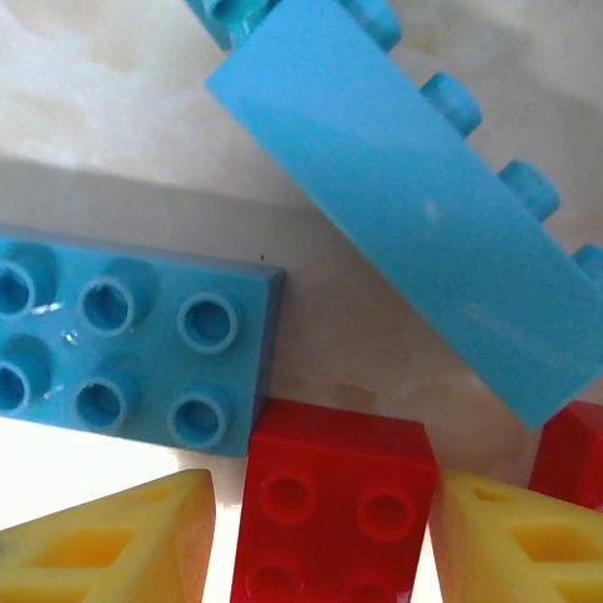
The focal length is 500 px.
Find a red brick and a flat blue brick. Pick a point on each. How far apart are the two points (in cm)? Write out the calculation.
Red brick: at (338, 483), depth ~ 8.1 cm
Flat blue brick: at (93, 333), depth ~ 8.1 cm
Gap in the image plane ~ 4.7 cm
Depth gap = 8.1 - 8.1 = 0.0 cm
Straight-line distance = sqrt(gap in the image plane**2 + depth gap**2) = sqrt(4.7**2 + 0.0**2) = 4.7 cm
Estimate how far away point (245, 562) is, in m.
0.08
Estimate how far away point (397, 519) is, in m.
0.08
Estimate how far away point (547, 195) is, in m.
0.07
